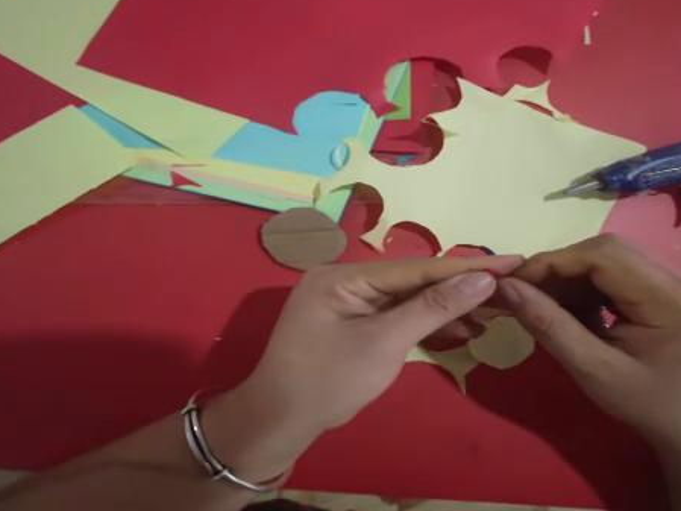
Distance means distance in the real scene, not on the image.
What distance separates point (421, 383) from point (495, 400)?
47mm

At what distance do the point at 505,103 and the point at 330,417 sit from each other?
26.5 centimetres

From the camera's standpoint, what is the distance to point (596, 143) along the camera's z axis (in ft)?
0.975

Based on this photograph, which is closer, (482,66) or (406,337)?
(406,337)

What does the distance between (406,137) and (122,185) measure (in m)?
0.188

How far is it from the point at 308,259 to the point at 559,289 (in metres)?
0.143

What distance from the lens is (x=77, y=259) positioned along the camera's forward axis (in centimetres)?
31.0

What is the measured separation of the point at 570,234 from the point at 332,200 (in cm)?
15.1

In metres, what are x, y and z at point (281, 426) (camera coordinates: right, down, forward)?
(-0.024, 0.094, 0.204)

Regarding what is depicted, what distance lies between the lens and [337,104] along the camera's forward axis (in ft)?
0.991

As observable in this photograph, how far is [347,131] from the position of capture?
0.988 feet

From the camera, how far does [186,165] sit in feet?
1.010

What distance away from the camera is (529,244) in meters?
0.291

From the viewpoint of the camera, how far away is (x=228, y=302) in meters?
0.300

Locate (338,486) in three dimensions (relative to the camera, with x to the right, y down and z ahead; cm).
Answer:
(-0.1, 19.4, 31.3)

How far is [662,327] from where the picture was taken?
0.184 metres

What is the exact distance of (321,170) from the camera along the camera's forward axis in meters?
0.301

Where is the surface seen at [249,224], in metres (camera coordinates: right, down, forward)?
(-0.057, -0.027, 0.304)

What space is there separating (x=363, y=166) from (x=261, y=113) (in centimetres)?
8.3

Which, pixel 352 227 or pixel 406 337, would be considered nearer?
pixel 406 337
